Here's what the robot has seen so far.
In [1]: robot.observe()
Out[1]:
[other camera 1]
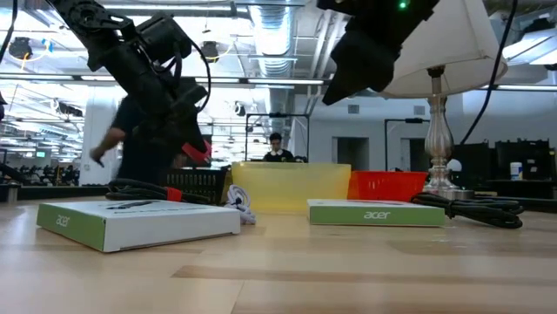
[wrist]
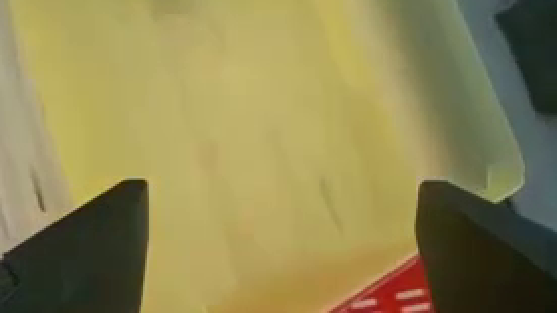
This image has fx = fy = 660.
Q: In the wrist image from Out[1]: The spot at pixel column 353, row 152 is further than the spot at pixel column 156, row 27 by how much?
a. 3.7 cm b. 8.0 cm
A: b.
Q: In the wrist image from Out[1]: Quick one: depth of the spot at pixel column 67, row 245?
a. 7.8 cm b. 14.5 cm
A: a.
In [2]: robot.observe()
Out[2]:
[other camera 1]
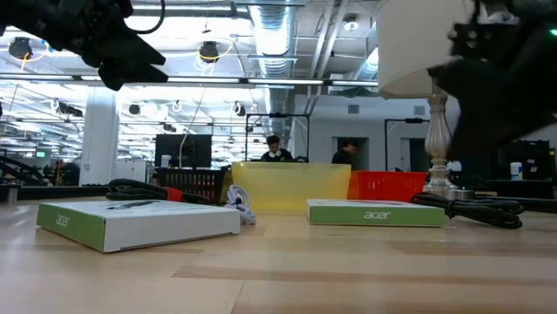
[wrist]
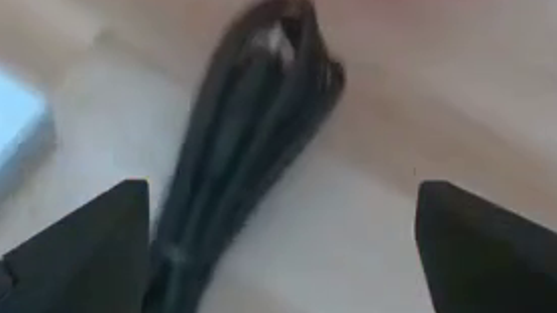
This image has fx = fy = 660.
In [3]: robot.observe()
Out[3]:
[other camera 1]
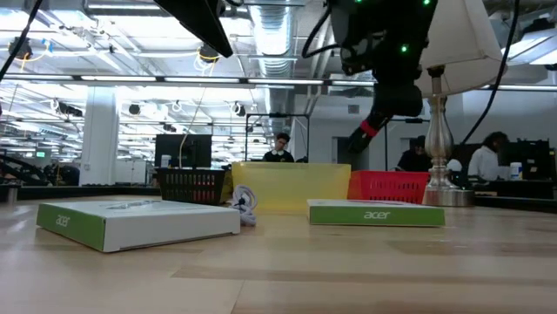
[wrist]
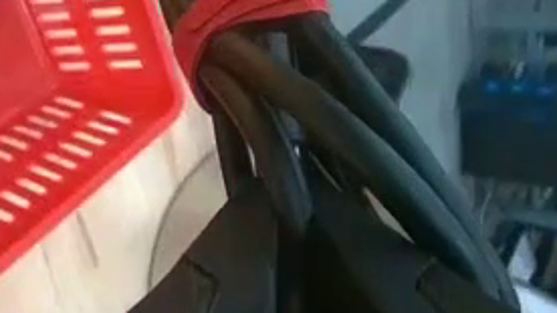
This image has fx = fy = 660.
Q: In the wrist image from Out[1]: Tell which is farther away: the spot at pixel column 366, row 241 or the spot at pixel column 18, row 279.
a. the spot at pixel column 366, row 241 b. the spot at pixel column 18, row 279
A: a.
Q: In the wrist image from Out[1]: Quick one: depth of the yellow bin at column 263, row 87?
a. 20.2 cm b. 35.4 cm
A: b.
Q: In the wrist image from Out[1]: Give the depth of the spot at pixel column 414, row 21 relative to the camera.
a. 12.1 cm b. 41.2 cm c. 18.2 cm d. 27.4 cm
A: b.
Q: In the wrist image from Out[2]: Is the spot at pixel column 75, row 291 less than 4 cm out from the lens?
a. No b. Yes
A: a.
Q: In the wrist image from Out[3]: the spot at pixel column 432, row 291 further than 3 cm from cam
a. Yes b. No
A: a.
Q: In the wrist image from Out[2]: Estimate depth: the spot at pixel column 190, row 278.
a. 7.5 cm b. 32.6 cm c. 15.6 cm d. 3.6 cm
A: c.
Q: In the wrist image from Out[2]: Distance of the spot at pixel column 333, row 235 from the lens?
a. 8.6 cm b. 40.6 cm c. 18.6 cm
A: c.
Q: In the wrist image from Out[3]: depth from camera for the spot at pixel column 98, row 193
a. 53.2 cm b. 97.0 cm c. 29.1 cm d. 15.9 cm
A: c.
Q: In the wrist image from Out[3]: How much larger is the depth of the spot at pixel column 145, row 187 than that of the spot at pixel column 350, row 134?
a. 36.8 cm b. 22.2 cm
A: b.
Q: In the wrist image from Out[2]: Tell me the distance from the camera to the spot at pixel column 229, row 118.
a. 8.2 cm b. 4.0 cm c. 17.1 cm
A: c.
